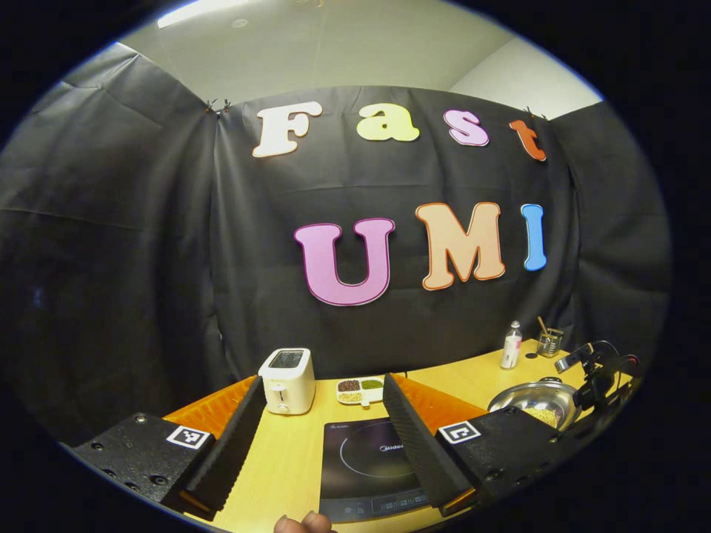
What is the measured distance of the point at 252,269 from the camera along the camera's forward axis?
74.6 cm

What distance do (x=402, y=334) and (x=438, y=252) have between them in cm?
33.0

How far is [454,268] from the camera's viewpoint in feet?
2.432

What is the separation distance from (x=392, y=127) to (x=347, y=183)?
1.048 feet

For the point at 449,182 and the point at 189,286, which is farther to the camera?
the point at 449,182

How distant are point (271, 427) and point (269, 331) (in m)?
0.390

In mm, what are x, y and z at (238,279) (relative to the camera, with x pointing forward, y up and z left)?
(742, -51, 402)

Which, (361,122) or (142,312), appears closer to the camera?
(142,312)

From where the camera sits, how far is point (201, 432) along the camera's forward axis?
5.7 cm

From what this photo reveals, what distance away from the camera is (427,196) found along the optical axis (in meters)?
0.730

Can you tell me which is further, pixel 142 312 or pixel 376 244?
pixel 376 244

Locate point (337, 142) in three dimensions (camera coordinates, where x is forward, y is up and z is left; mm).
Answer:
(733, 498, 47)

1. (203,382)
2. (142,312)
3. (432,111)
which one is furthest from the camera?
(432,111)

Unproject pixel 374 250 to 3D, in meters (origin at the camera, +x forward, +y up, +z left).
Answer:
(0.735, 0.056, -0.060)

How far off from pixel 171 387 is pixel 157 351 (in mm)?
137

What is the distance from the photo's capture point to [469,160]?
0.727 metres

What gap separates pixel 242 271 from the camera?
2.440ft

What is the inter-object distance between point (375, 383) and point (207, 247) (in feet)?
2.580

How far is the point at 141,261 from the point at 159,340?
0.814 feet

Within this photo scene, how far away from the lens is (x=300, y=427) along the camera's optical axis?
18.10 inches

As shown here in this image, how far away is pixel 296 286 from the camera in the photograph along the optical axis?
753 millimetres

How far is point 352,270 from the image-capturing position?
753mm

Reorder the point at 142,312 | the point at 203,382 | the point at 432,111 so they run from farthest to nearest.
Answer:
1. the point at 432,111
2. the point at 203,382
3. the point at 142,312
